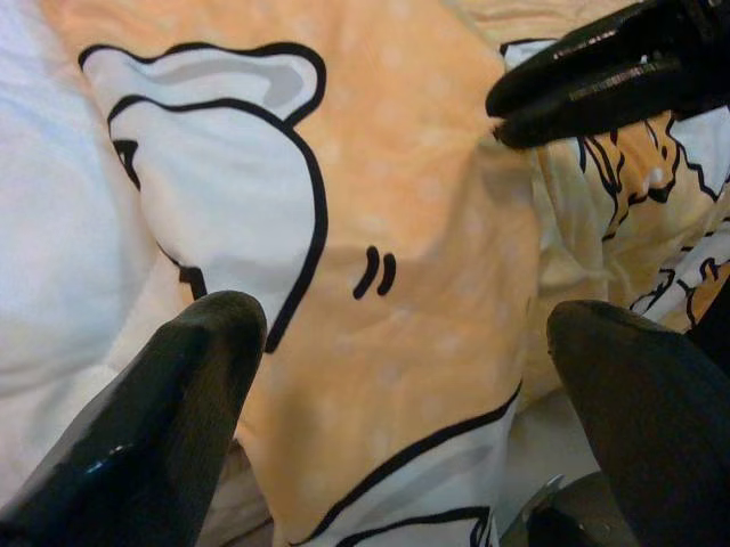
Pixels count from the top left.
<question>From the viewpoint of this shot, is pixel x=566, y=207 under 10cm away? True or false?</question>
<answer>false</answer>
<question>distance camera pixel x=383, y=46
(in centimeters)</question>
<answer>22.3cm</answer>
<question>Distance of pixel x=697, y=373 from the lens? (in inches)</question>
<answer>2.6in</answer>
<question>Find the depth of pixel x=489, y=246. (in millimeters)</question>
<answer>205mm</answer>
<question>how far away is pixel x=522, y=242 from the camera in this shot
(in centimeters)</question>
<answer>22.6cm</answer>
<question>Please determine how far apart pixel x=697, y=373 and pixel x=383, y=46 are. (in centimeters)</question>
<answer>20.4cm</answer>
